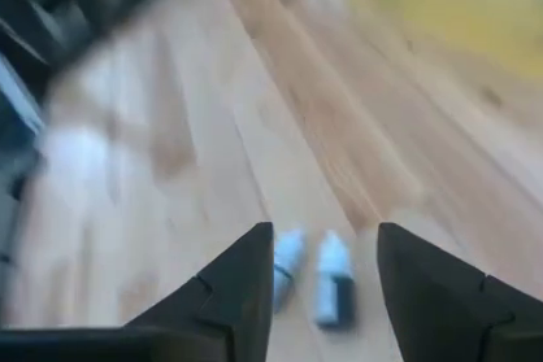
the white cap seen at x=334, y=258 left-right offset from the gripper axis:
right by 1.3 centimetres
forward reach from the fingertips to the white cap seen at x=334, y=258:
8.6 centimetres
